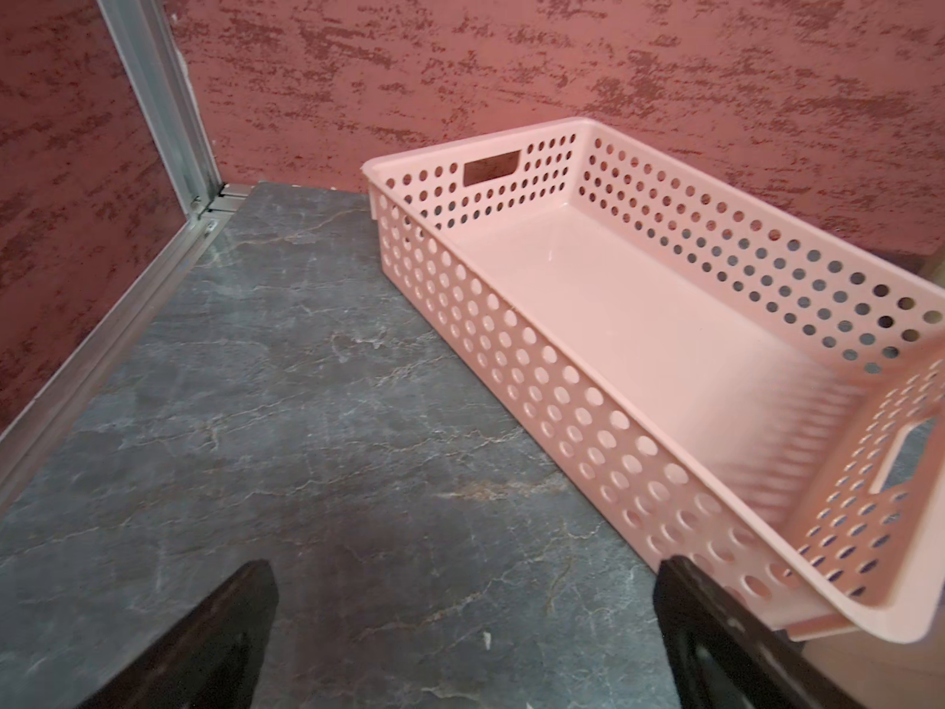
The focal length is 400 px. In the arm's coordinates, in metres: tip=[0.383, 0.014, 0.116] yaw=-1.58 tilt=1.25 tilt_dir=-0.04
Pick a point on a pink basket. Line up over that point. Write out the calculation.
Pink basket: pixel (711, 355)
Going straight down, the gripper lands at: (438, 664)
Error right in the image ≈ 0.200 m
Error up in the image ≈ 0.181 m
Image right, in the arm's axes = (cos(yaw), sin(yaw)) = (cos(-1.58), sin(-1.58)) = (-0.009, -1.000)
Image up, in the arm's axes = (-sin(yaw), cos(yaw)) = (1.000, -0.009)
Move = error right * image right + error up * image up = 0.200 * (-0.009, -1.000) + 0.181 * (1.000, -0.009) = (0.179, -0.202) m
New position = tip + move = (0.383, 0.014) + (0.179, -0.202) = (0.562, -0.188) m
Distance to move = sqrt(0.179^2 + (-0.202)^2) = 0.270 m
Lined up already (within 0.02 m)? 0.270 >= 0.02, so no
